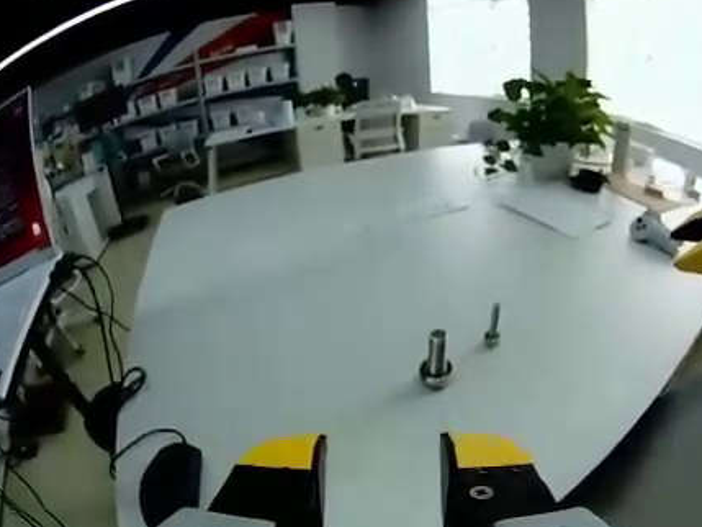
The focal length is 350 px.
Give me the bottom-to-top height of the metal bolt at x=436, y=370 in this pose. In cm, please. 6.5 centimeters
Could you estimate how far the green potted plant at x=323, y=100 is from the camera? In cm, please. 331.6 centimeters
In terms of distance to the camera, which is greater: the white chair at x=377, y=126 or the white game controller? the white chair
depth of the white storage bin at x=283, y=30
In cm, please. 448.1 centimeters
